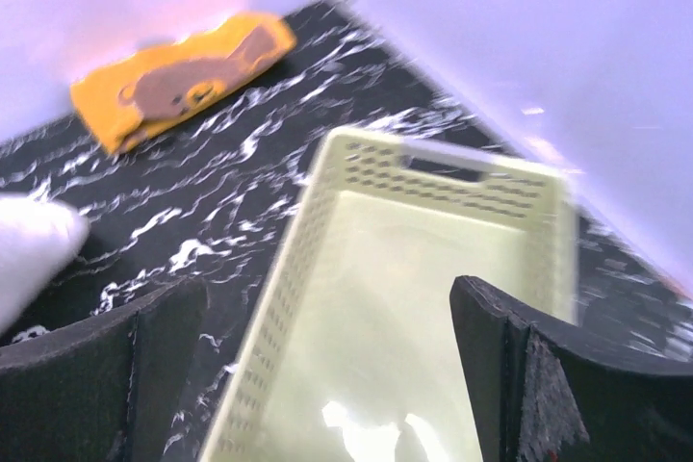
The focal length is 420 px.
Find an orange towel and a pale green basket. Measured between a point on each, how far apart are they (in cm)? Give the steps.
Orange towel: pixel (139, 95), depth ~ 46.7 cm
Pale green basket: pixel (346, 390), depth ~ 34.4 cm
Offset in the image plane ~ 36.9 cm
Depth offset = 46.7 - 34.4 = 12.3 cm
Total distance = sqrt(offset in the image plane**2 + depth offset**2) = sqrt(36.9**2 + 12.3**2) = 38.9 cm
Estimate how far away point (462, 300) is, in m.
0.135
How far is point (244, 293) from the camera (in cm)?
38.5
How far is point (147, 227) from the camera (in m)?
0.419
